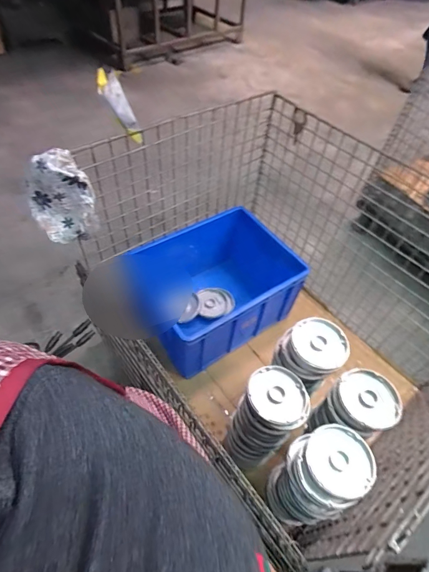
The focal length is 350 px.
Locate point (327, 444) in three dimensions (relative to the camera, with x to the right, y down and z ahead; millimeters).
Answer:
(247, 346, 758)

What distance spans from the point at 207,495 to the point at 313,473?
681 millimetres

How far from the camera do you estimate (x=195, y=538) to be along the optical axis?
0.136m

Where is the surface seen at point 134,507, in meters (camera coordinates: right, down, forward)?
(-0.030, 0.084, 0.132)

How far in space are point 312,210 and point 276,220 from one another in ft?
0.762

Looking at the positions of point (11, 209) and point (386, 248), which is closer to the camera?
point (386, 248)

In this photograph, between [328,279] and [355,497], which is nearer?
[355,497]

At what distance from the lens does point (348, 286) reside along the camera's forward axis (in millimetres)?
1337

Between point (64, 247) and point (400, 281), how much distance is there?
1.427m

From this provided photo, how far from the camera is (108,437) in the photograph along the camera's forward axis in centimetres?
14.8

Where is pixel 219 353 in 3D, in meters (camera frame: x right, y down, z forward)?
(0.017, 0.250, 1.284)

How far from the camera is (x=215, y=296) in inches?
56.18

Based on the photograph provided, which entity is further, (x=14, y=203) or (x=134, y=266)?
(x=14, y=203)

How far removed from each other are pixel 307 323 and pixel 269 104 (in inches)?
29.87

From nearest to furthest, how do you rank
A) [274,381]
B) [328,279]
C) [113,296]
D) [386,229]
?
1. [274,381]
2. [386,229]
3. [113,296]
4. [328,279]

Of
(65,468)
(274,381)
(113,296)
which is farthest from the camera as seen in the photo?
(113,296)

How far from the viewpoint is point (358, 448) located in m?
0.752

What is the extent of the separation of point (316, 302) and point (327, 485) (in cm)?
88.7

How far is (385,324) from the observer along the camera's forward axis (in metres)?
1.251

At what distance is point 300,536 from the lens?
0.974 metres

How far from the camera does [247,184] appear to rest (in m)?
1.398

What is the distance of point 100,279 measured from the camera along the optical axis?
1171 millimetres

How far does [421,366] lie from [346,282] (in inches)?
15.29
